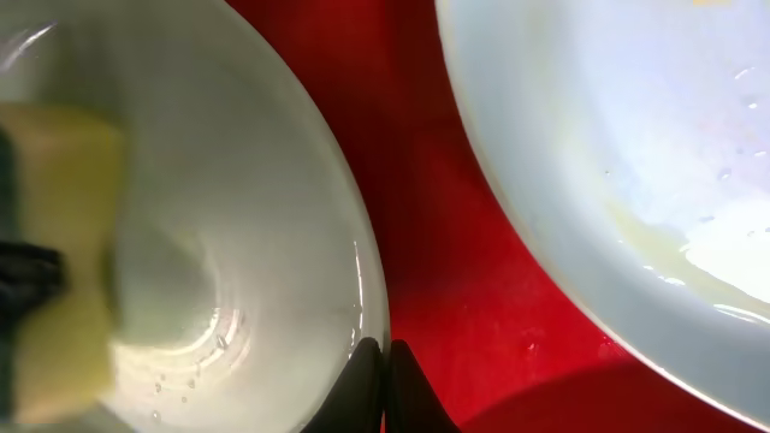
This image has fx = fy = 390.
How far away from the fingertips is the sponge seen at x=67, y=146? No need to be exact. That's about 4 inches.
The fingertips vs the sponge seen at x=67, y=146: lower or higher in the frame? In the frame, the fingertips appear lower than the sponge seen at x=67, y=146.
